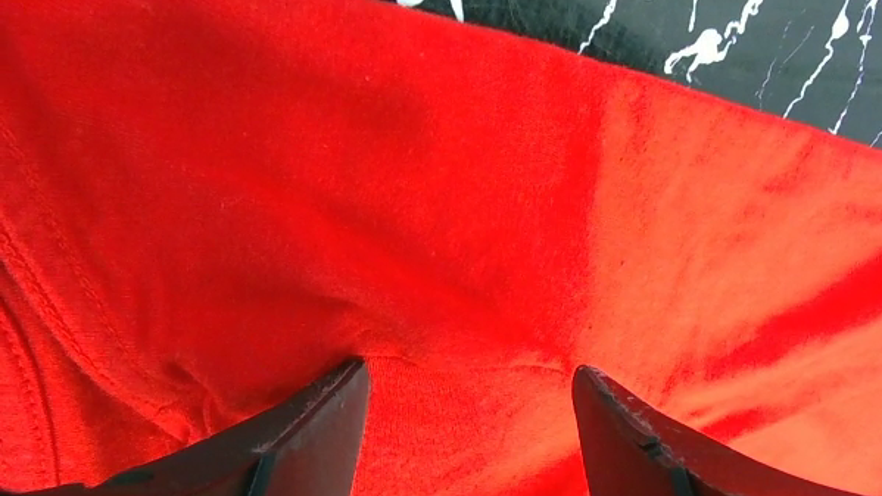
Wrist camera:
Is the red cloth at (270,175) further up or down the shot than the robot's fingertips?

Up.

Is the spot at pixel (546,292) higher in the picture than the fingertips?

Yes.

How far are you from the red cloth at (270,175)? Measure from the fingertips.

About 6.8 cm.

